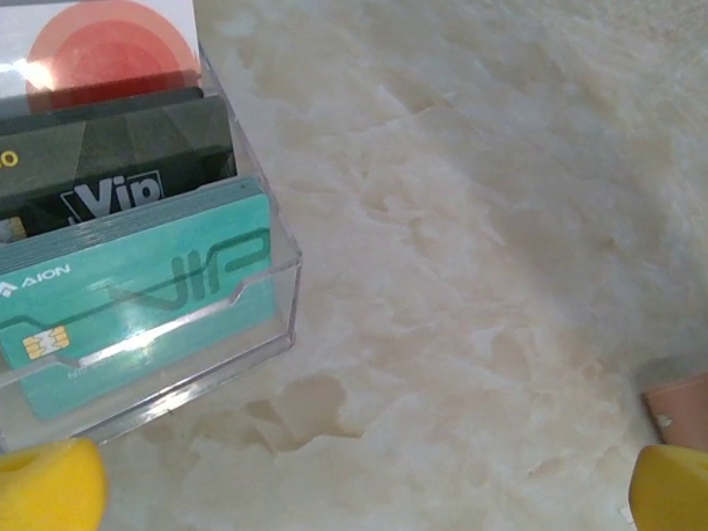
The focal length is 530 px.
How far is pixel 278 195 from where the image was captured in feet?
0.804

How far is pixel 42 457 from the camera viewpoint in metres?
0.082

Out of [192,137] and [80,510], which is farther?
[192,137]

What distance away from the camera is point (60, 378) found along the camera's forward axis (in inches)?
6.28

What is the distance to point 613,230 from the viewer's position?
32.6cm

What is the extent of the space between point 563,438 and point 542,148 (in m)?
0.182

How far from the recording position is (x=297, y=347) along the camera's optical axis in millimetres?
215

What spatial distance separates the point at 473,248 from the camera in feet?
0.904

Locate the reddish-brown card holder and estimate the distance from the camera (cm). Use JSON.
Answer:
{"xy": [704, 413], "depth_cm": 26.4}

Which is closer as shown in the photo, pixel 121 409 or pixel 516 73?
pixel 121 409

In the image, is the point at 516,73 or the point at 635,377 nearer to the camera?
the point at 635,377

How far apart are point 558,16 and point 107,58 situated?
37.8cm

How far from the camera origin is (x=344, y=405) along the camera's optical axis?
8.34 inches

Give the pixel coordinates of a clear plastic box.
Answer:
[144, 366]

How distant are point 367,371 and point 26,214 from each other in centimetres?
13.5

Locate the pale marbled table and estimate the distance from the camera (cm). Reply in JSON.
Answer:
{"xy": [481, 190], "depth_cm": 29.8}

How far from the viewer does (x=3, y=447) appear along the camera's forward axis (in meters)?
0.158

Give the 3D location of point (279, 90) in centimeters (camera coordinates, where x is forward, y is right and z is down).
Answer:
(27.5, -3.8, -9.0)

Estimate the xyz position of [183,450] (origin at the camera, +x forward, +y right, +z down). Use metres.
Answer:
(0.183, -0.059, 0.064)

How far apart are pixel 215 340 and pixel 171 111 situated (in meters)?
0.080
